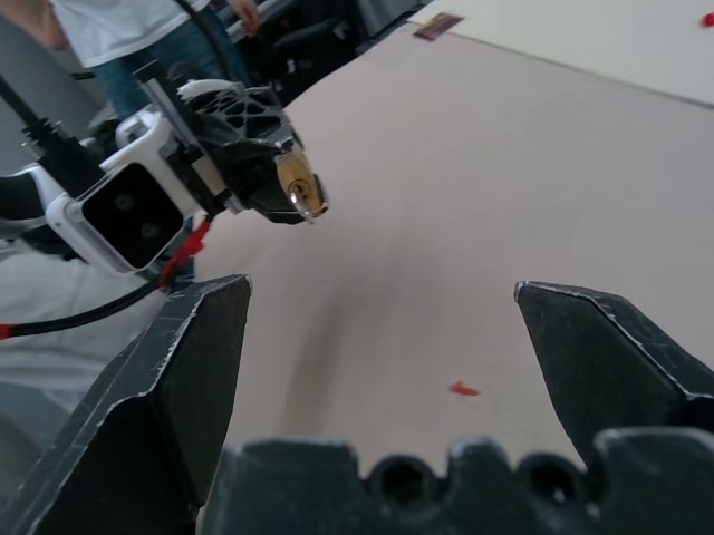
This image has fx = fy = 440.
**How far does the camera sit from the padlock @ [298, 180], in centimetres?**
The camera is 19.7 centimetres from the padlock @ [298, 180].

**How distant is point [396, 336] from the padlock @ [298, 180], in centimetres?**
It comes to 11.6 centimetres.

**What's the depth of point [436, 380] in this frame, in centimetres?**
Somewhere near 22.9 centimetres.

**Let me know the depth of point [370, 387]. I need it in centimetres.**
24.8 centimetres or so.

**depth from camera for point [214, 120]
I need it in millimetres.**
That's 196 millimetres.

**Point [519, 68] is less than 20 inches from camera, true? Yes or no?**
Yes

